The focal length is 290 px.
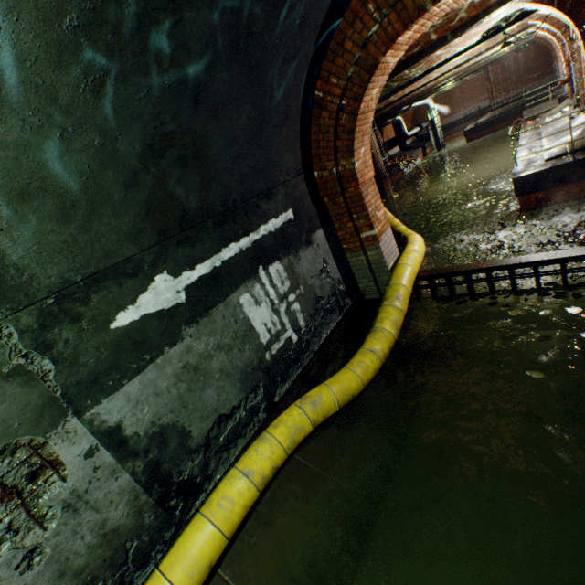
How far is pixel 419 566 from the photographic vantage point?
8.11 ft

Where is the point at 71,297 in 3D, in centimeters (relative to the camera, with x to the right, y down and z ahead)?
(-179, 4, 237)

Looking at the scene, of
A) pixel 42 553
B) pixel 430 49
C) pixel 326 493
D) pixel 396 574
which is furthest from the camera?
pixel 430 49

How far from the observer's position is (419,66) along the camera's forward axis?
35.3 feet

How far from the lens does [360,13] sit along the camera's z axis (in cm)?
356

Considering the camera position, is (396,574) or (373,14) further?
(373,14)

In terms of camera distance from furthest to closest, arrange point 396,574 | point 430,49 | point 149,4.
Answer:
point 430,49
point 396,574
point 149,4

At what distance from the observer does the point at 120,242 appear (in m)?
2.62

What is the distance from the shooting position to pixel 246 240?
3.83 m

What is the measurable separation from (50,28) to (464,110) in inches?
1928

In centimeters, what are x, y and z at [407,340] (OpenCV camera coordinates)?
(191, 80, 487)

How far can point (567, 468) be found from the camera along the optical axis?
2.62 m

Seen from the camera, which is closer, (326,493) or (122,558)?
(122,558)

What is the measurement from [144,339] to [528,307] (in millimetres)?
5002

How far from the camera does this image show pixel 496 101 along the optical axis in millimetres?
28812

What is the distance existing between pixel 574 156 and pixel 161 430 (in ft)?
42.5

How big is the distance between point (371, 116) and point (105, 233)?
437 centimetres

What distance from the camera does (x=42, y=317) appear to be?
87.9 inches

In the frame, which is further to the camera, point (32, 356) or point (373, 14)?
point (373, 14)

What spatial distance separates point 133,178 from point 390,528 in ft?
13.2

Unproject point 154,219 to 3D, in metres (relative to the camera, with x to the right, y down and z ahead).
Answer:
(-1.34, -0.71, 2.84)

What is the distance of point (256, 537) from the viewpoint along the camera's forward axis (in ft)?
9.71

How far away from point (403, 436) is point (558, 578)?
1.54 metres
